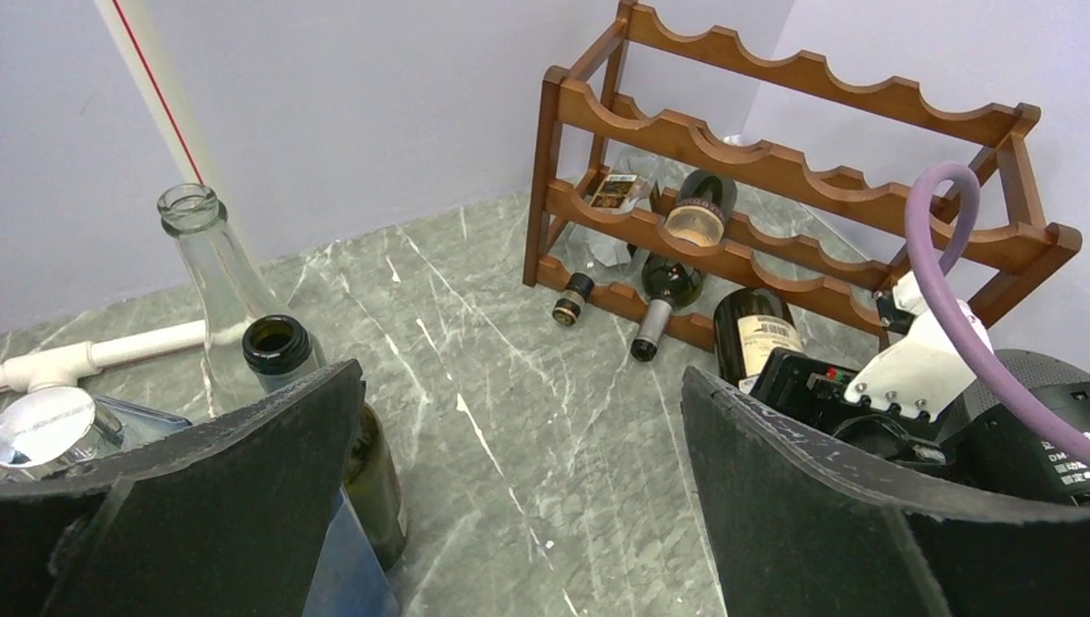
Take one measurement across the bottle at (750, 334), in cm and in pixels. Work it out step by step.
Physical size ≈ 8.5 cm
Edges: (717, 359), (788, 306)
Size in the image = √((788 − 717)² + (359 − 306)²) = 89 px
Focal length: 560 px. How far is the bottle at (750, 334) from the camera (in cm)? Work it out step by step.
Depth = focal length × physical size ÷ size in the image = 560 × 8.5 ÷ 89 = 53.5 cm
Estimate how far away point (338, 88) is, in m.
0.579
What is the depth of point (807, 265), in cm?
74.1
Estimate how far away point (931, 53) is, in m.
0.673
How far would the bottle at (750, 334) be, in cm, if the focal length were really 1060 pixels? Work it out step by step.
Depth = focal length × physical size ÷ size in the image = 1060 × 8.5 ÷ 89 = 101.2 cm
